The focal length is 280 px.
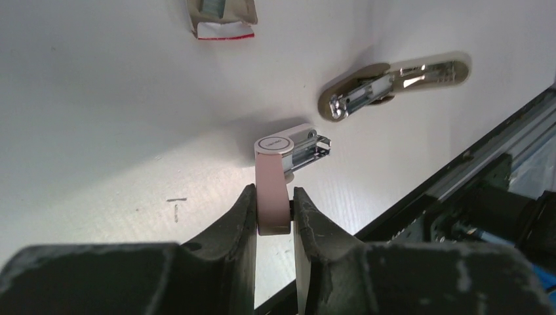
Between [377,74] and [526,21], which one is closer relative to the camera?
[377,74]

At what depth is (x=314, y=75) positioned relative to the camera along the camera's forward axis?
0.21 meters

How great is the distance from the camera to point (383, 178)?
291 millimetres

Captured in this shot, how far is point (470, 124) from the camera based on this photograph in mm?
355

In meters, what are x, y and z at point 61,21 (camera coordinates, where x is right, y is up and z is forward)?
(-0.104, 0.066, 0.133)

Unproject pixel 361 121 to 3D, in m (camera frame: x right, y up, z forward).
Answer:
(0.073, 0.034, 0.254)

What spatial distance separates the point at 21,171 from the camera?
0.14m

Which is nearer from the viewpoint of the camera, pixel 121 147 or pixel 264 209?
pixel 264 209

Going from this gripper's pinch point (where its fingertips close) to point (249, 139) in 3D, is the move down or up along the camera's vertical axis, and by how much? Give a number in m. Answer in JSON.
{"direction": "up", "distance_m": 0.032}

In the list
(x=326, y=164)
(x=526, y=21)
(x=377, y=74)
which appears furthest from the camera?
(x=526, y=21)

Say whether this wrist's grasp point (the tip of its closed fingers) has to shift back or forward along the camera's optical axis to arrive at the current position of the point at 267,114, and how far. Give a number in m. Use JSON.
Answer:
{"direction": "forward", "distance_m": 0.054}

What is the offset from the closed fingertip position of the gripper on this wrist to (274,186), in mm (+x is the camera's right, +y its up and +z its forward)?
(-1, 4, -12)

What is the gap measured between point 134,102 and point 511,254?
0.17m

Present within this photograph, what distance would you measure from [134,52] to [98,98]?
0.03 m

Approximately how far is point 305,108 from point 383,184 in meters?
0.13

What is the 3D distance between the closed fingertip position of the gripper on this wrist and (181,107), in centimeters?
7.9

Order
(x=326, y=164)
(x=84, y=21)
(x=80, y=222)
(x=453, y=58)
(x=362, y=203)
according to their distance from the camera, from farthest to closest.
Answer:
(x=362, y=203)
(x=326, y=164)
(x=453, y=58)
(x=80, y=222)
(x=84, y=21)

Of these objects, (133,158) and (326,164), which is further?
(326,164)

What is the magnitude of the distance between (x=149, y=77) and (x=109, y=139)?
0.135 ft

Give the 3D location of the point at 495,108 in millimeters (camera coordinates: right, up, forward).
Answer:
(291, 70, 380)

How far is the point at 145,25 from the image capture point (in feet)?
0.50

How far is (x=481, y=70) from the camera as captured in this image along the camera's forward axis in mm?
336

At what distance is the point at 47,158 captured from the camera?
14.4cm

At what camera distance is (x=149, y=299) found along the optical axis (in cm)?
3.1

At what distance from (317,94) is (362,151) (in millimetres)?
78

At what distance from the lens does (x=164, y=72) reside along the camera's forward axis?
16.2 cm

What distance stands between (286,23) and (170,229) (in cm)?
16.0
